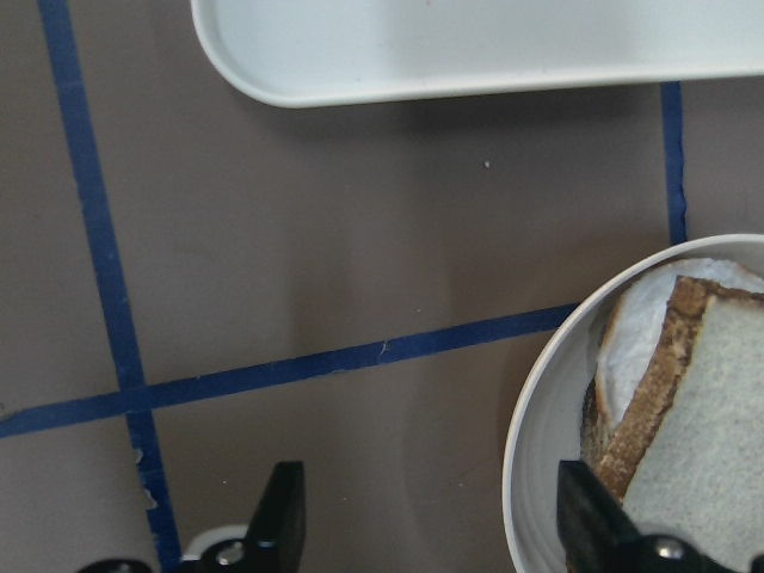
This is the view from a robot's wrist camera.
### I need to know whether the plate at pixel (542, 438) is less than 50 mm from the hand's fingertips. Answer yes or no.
No.

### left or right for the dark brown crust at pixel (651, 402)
Right.

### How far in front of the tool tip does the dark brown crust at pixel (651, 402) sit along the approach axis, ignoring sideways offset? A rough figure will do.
0.04 m.

